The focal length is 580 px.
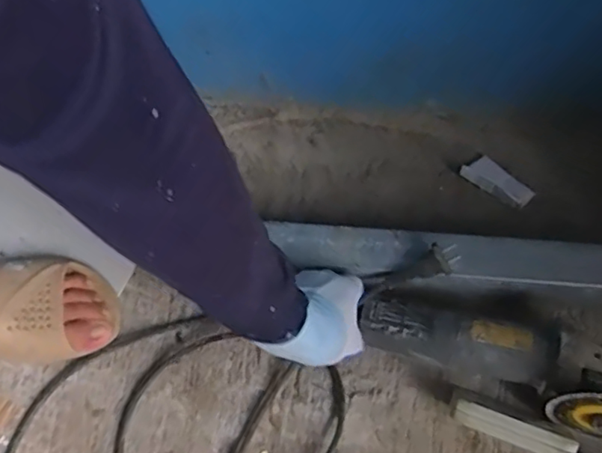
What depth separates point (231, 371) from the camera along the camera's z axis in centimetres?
62.0

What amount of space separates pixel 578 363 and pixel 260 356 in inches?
12.17

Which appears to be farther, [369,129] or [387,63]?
[369,129]

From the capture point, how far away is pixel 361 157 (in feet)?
2.436

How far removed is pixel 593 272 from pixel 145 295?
0.477 m

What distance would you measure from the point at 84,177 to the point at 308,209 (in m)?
0.462

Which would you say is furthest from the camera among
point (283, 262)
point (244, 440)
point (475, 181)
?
point (475, 181)

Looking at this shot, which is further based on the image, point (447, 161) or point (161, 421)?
point (447, 161)

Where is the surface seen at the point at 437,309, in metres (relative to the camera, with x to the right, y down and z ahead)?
(0.135, 0.082, 0.579)

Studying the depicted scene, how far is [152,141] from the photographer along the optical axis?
10.23 inches

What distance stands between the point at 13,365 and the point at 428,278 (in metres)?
0.454

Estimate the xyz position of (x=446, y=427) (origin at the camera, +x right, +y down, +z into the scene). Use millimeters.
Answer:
(145, 199, 581)

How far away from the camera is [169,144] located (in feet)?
0.885

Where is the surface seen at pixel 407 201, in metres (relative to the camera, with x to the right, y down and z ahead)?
(0.130, -0.031, 0.713)

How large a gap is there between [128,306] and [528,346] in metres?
0.424

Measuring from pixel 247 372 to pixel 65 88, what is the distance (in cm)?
45.9

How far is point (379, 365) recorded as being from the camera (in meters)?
0.615

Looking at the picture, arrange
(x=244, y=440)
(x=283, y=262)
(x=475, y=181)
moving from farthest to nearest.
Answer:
(x=475, y=181) > (x=244, y=440) > (x=283, y=262)

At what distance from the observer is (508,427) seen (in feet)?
1.764

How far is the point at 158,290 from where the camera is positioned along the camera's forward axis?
668 millimetres

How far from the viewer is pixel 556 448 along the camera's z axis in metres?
0.525

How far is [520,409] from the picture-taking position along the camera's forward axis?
1.912 ft

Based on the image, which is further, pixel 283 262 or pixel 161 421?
pixel 161 421
